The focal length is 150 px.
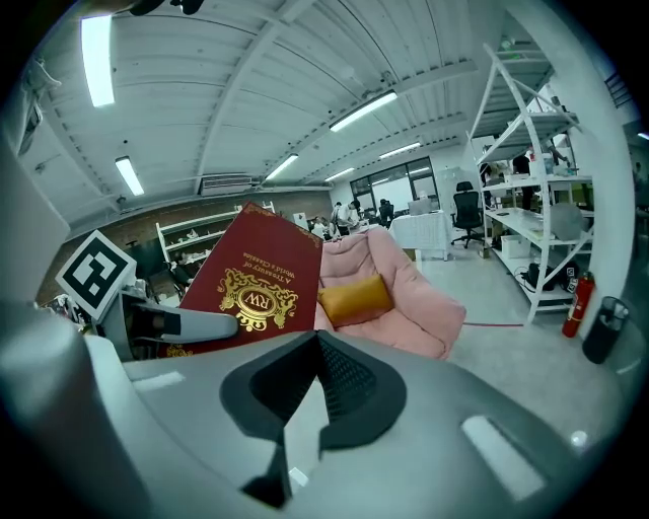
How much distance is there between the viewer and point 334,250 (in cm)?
91.5

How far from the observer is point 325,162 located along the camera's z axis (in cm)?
455.3

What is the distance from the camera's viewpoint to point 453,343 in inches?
16.19

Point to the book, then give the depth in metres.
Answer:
[254,293], 0.186 metres

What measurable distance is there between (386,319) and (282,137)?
3552mm

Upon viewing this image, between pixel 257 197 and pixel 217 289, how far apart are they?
5179mm

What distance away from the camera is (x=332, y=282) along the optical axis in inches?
34.57

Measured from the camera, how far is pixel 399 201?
5124 millimetres

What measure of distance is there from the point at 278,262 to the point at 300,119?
10.398 feet

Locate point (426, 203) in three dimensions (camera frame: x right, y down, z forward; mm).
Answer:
(1666, -859, 2130)

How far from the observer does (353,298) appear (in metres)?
0.724

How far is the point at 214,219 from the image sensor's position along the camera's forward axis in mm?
3336

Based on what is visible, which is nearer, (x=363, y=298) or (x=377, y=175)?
(x=363, y=298)

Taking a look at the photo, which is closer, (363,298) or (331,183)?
(363,298)

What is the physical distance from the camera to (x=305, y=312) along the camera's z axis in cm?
21.4

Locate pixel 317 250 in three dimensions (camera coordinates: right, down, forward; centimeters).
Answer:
(-1.0, -1.0, 29.1)

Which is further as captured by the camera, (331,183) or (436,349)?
(331,183)

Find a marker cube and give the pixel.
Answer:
[97,272]

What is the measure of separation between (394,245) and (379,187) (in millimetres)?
5393
